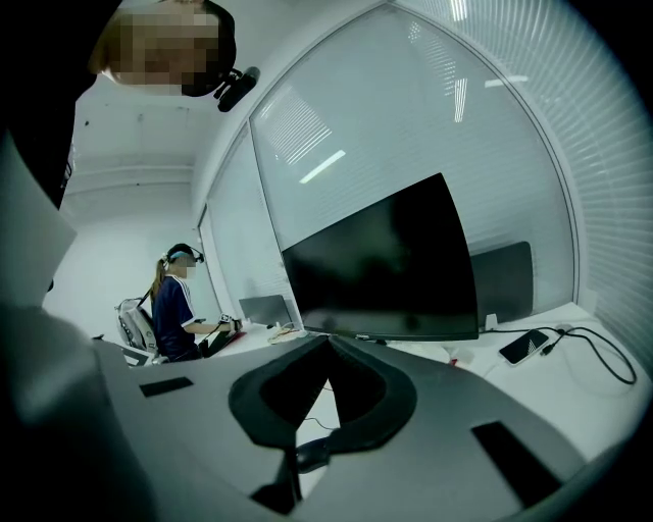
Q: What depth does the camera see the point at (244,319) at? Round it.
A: 150 cm
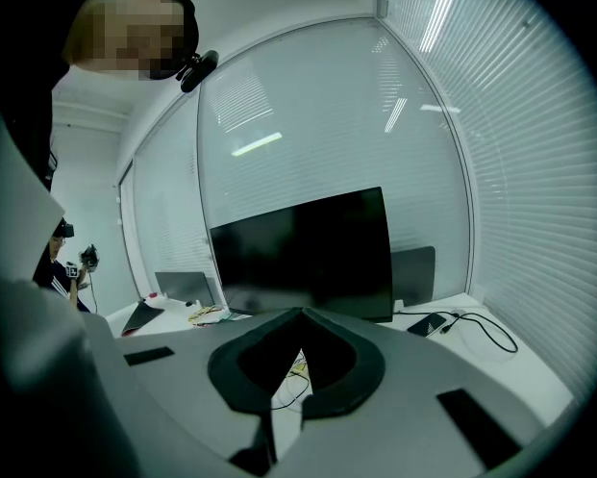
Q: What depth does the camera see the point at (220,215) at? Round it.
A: 70 cm
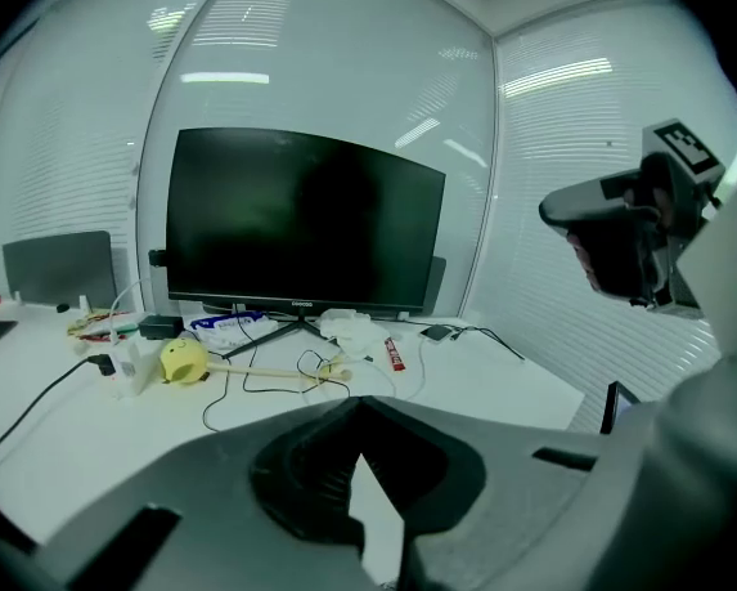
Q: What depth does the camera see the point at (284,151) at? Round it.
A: 31 cm
